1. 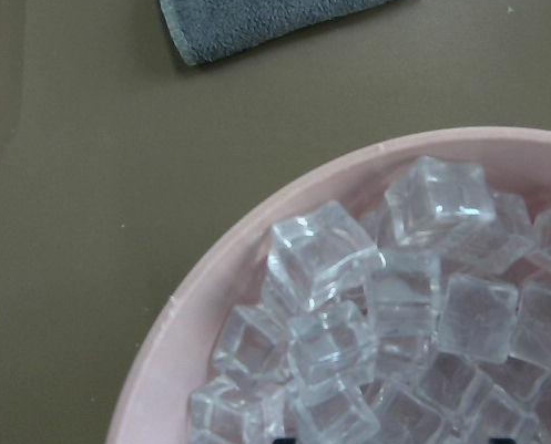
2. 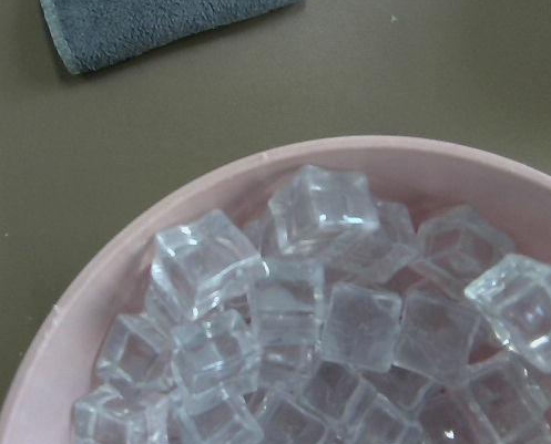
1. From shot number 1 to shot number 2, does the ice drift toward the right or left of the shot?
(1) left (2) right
(1)
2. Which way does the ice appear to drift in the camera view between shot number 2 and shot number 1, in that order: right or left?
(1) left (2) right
(2)
